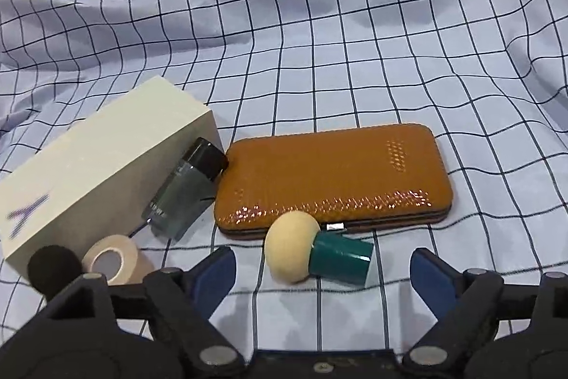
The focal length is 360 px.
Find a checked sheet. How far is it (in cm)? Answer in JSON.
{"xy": [364, 17], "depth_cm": 37.9}
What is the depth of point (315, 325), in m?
0.173
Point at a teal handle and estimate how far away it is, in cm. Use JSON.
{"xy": [341, 258], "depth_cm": 18.0}
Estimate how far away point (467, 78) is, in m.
0.317
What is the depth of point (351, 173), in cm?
22.9
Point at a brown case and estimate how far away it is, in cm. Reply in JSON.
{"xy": [335, 180], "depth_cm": 22.6}
